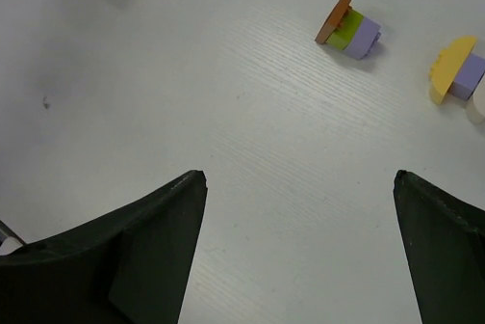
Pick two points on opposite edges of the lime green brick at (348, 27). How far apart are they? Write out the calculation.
True span ≈ 3.9 cm
Edges: (334, 46), (360, 13)
Span in the image = √((360 - 334)² + (46 - 13)²) = 42 px
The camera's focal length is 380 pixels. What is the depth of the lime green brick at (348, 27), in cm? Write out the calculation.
Distance from the camera = focal length × true span / span in the image = 380 × 3.9 / 42 = 35.3 cm
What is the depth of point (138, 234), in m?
0.09
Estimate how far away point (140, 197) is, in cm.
40.7
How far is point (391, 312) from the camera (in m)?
0.33
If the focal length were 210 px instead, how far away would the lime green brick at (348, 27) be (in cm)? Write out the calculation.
Distance from the camera = focal length × true span / span in the image = 210 × 3.9 / 42 = 19.5 cm
